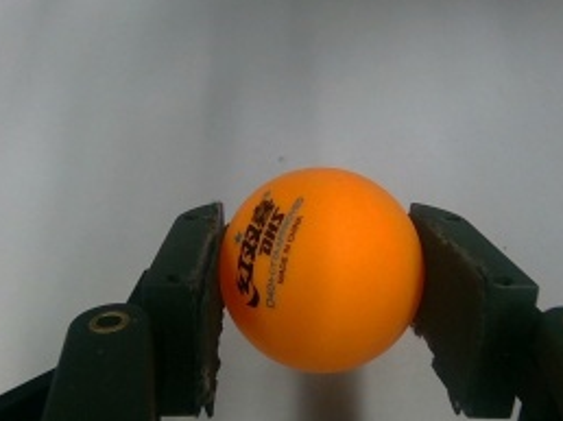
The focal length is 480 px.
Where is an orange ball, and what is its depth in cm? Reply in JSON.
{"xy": [321, 254], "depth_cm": 6.8}
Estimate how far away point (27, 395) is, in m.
0.064
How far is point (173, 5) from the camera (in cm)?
20.2
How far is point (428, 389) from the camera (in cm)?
13.6
